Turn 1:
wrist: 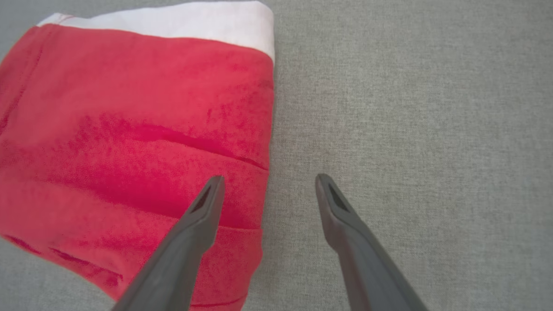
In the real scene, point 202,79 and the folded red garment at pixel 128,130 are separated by 0.051 metres, point to point.
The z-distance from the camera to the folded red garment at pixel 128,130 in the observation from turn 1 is 0.127 metres.
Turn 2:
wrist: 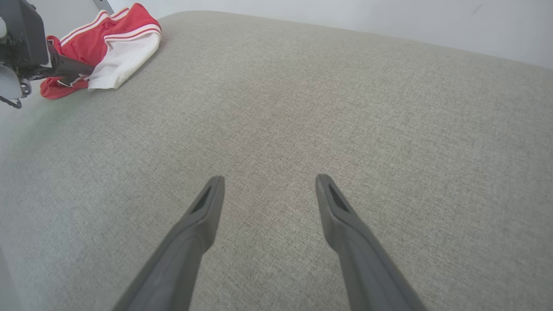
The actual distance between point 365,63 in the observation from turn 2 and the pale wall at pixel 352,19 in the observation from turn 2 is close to 0.287 metres.
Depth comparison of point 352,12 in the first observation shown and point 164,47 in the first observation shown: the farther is point 352,12 in the first observation shown.
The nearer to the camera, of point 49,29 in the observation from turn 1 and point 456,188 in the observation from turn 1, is point 456,188 in the observation from turn 1.
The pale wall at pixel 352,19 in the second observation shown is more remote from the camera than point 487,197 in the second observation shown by 0.333 metres.
